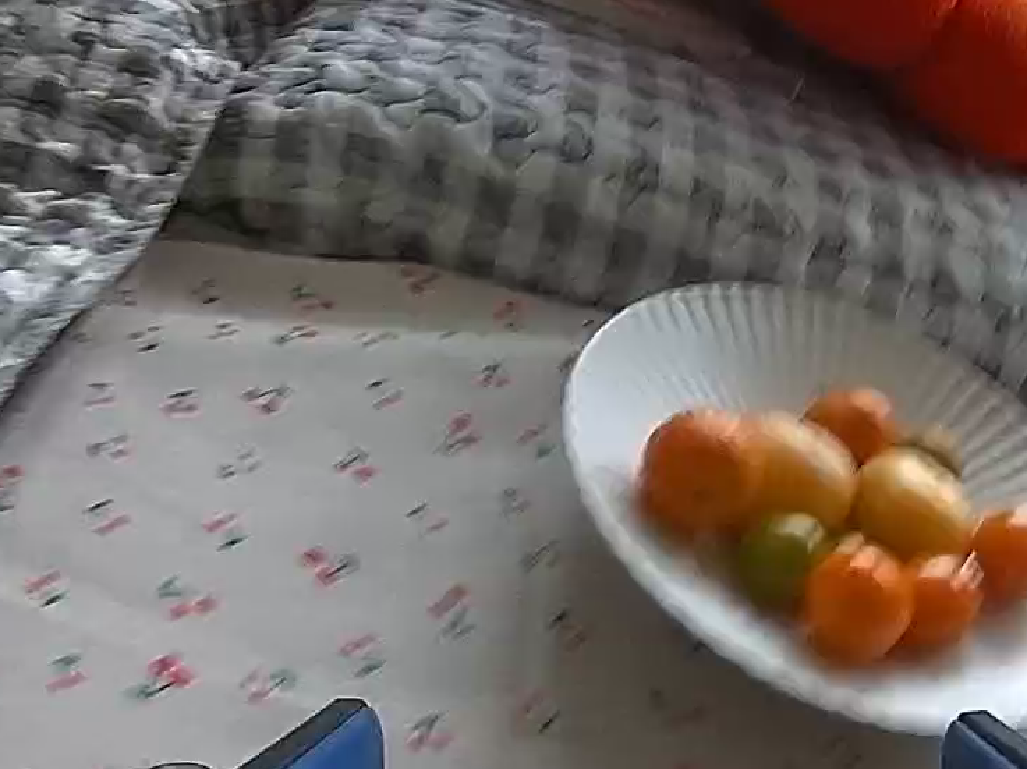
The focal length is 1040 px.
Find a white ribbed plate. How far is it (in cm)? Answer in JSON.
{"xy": [712, 343], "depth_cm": 40.1}
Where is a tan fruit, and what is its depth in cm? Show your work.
Position in the image: (914, 506)
Edge pixels: (860, 473), (970, 544)
Size in pixels = sqrt((970 - 860)^2 + (544 - 473)^2) = 131 px
Physical size ≈ 4.6 cm
Depth = focal length * physical size / size in pixels = 1040 * 4.6 / 131 = 36.5 cm
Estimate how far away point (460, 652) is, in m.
0.304
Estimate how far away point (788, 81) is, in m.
0.545
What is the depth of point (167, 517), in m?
0.300
